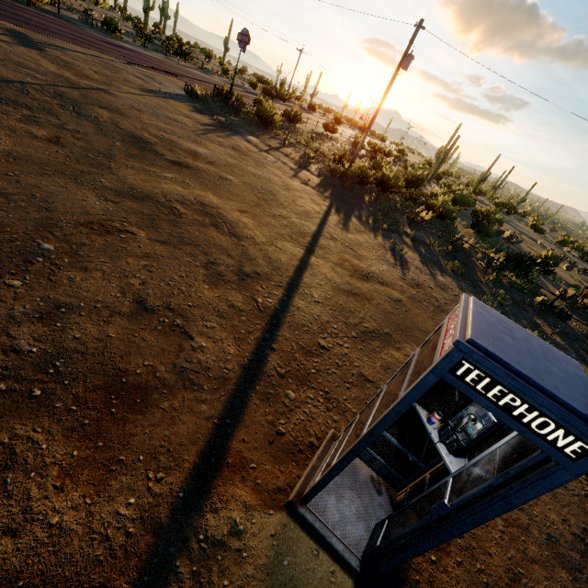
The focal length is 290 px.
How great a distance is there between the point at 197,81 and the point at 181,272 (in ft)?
91.6

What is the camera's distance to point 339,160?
68.7 feet

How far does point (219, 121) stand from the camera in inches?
678

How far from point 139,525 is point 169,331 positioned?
94.7 inches

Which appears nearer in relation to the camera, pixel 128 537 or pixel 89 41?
pixel 128 537

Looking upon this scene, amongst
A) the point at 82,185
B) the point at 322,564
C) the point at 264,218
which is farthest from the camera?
the point at 264,218

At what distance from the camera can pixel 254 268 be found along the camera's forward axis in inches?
262

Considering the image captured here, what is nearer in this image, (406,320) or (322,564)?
(322,564)

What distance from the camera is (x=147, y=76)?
18578 mm

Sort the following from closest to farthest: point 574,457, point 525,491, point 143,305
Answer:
1. point 574,457
2. point 525,491
3. point 143,305

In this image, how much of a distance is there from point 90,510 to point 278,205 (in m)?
9.54

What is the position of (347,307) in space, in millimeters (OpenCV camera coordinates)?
(1293, 320, 7070)

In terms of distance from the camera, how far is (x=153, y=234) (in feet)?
20.3

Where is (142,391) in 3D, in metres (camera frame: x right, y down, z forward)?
(-1.85, 1.20, 3.59)

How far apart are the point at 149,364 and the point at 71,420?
1.00 metres

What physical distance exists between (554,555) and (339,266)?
6.79 m

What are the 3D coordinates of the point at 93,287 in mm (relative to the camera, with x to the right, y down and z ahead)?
(-3043, -104, 4457)

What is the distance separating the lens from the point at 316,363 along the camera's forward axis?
5.16 meters

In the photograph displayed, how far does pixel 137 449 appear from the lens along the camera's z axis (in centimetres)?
309

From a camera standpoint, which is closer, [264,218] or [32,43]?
[264,218]

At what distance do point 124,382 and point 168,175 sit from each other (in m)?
6.97

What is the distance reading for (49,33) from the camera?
16.1 meters

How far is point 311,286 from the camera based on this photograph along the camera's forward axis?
712 centimetres
